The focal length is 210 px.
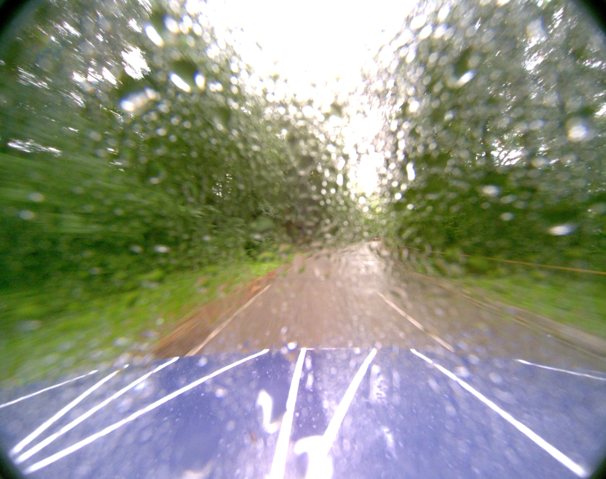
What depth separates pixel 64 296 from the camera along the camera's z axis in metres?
4.52

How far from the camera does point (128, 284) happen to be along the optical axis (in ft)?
19.4

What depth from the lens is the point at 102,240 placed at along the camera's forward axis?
5.02 m

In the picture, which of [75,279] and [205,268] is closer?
[75,279]

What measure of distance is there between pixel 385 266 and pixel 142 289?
11.0 metres

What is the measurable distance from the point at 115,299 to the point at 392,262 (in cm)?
1369

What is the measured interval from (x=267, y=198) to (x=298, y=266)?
9.54 m

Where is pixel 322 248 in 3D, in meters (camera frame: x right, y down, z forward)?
(2.41, 0.86, 27.76)

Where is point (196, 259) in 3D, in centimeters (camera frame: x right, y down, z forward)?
(-500, 79, 984)

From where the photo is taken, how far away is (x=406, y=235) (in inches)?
1072

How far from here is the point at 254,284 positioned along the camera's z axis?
8.01 meters

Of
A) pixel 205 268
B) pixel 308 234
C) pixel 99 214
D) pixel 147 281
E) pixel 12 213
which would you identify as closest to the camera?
pixel 12 213

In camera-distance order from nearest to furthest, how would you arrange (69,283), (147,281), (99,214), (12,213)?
(12,213) → (69,283) → (99,214) → (147,281)

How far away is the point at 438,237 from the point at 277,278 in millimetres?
16937

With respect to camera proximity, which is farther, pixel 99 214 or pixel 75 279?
pixel 99 214

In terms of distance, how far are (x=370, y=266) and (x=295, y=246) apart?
14454 millimetres

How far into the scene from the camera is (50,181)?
437 cm

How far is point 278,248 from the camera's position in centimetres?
2002

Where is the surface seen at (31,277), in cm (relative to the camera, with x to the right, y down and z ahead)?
(-511, 66, 399)

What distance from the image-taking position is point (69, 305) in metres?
4.66

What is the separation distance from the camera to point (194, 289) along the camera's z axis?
18.2 ft

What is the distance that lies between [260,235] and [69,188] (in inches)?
427

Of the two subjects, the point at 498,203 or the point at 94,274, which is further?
the point at 498,203
